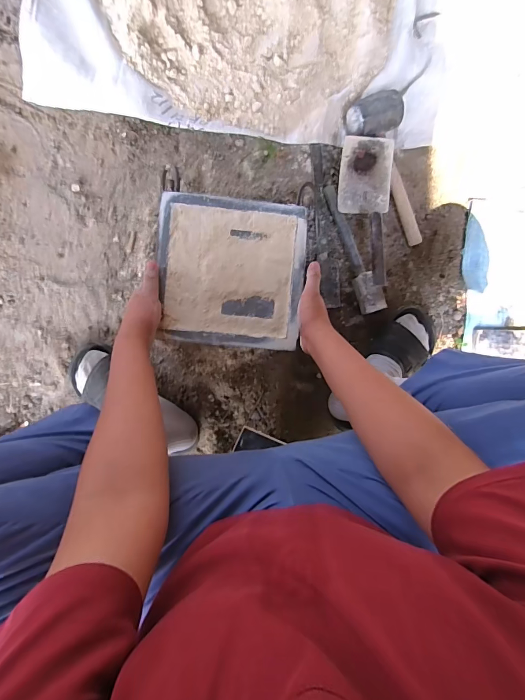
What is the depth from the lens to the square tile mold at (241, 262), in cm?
58.1
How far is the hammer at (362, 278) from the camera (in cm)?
69.0
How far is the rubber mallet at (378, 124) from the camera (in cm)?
69.0
